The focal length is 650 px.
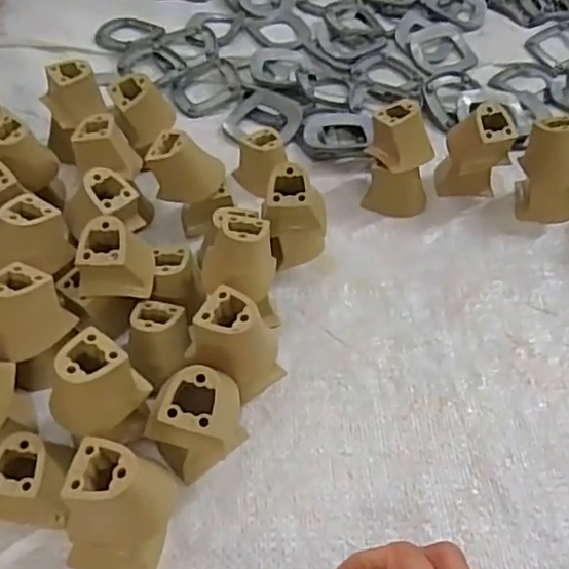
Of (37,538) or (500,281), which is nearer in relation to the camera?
(37,538)

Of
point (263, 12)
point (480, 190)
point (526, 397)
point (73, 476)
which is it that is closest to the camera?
point (73, 476)

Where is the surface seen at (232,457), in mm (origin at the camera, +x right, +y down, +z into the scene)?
(-29, 97, 368)

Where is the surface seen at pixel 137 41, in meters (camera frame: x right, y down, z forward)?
(-0.140, -0.231, 0.623)

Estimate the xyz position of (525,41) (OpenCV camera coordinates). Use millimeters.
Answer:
(239, -241, 646)

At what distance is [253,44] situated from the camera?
2.075 feet

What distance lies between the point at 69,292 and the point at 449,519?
25.4 centimetres

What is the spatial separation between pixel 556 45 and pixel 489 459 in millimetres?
454

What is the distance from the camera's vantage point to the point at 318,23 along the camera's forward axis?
2.167ft

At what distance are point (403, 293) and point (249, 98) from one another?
0.788 feet

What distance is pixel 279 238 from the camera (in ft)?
1.461

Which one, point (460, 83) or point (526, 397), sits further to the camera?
point (460, 83)

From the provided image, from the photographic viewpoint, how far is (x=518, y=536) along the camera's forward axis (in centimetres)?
34.0

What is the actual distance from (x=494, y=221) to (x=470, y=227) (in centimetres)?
2.1

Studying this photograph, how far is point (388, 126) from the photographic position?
463 millimetres

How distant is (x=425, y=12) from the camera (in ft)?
2.181

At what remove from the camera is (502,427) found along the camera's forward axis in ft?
1.245

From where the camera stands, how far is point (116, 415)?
0.341 meters

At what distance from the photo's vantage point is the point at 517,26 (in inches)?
26.35

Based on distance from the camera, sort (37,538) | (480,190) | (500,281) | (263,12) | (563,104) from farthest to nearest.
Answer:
(263,12), (563,104), (480,190), (500,281), (37,538)

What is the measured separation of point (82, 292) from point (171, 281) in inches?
2.09

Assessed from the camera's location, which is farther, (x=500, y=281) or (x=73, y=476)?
(x=500, y=281)

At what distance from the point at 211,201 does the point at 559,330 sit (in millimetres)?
249
